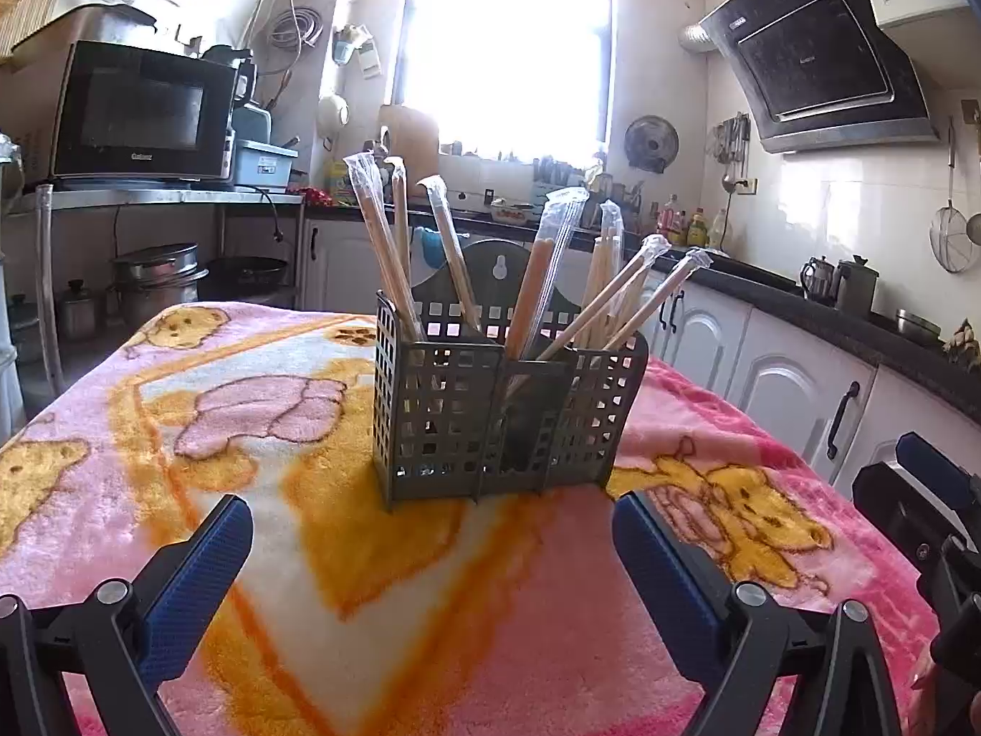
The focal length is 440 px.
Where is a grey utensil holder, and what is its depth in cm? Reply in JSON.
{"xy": [448, 434], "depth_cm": 26.1}
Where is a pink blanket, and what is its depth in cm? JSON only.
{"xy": [468, 667], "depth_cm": 16.3}
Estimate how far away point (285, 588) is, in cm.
19.4
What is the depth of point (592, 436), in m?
0.297
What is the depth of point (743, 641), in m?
0.049
